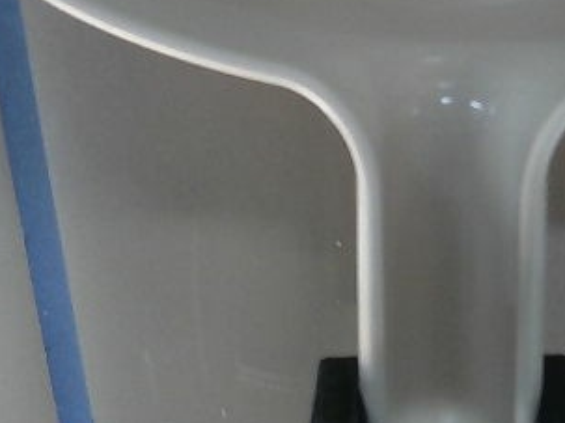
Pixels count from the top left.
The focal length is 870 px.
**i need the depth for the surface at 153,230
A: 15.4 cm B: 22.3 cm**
B

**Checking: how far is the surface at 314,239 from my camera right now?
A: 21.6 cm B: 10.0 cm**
A

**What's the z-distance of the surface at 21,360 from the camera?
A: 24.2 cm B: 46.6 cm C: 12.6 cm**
A

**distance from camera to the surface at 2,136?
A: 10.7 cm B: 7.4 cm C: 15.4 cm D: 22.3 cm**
D

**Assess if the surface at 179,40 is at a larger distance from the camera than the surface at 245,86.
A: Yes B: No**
B

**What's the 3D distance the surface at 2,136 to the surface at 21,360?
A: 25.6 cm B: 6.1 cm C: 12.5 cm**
B

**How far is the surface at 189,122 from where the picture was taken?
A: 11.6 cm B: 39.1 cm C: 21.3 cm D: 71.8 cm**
C

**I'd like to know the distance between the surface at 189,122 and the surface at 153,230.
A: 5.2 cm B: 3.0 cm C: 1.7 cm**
B

